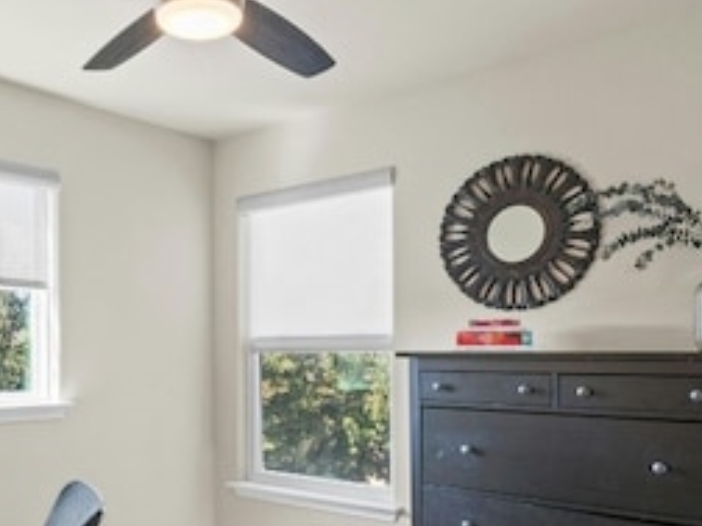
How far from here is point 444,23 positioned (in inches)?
125

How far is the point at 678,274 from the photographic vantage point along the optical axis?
3.24 metres

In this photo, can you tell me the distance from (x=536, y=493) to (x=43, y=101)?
2.53 metres

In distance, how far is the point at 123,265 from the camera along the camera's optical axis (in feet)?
12.9

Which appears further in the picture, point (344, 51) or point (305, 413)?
point (305, 413)

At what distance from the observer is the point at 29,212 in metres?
3.55

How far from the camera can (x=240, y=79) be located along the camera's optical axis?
11.7ft

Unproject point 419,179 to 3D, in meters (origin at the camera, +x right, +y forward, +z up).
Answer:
(0.25, 3.83, 0.35)

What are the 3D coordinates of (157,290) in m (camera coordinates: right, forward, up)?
(-0.97, 4.10, -0.14)

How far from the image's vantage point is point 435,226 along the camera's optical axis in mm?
3774

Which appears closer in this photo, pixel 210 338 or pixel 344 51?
pixel 344 51

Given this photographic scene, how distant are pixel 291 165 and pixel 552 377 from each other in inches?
72.4

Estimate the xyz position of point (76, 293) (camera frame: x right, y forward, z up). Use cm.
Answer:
(-125, 367, -13)

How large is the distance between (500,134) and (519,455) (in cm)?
135

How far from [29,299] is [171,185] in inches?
40.2

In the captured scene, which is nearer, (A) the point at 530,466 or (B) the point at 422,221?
(A) the point at 530,466

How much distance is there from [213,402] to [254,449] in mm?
336

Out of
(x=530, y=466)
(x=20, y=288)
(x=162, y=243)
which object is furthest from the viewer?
(x=162, y=243)

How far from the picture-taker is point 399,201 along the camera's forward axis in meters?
3.87

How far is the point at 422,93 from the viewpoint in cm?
385

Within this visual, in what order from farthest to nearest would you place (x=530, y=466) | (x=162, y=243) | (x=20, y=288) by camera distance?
1. (x=162, y=243)
2. (x=20, y=288)
3. (x=530, y=466)

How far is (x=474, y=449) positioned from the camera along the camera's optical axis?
300cm

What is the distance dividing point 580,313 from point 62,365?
211 centimetres
